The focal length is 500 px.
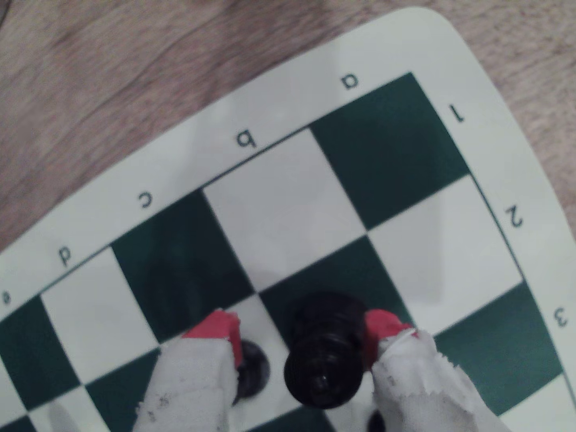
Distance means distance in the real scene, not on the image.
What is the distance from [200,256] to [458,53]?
4.15 inches

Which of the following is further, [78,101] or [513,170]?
[78,101]

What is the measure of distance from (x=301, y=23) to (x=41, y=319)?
140 millimetres

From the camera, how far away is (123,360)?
5.97 inches

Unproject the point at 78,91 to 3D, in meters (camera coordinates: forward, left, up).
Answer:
(0.162, 0.079, 0.046)

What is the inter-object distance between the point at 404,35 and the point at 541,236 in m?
0.079

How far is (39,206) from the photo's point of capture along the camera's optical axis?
0.161 metres

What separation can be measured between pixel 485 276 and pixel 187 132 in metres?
0.104

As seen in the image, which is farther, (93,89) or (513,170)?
(93,89)

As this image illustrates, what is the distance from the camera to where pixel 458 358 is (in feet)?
0.456

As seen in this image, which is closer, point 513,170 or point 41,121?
point 513,170

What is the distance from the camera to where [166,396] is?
0.298 ft

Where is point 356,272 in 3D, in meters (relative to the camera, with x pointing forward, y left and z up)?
(0.145, -0.020, -0.017)

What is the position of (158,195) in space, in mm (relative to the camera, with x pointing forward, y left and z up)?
(154, 42, 7)

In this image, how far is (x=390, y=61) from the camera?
148 millimetres

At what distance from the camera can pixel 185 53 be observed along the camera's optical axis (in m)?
0.158

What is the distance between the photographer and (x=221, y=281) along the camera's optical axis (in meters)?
0.150

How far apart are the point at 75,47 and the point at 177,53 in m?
0.047

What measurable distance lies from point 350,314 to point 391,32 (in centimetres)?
9.1

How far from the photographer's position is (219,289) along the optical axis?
0.490ft

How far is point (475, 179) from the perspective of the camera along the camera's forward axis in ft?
0.468
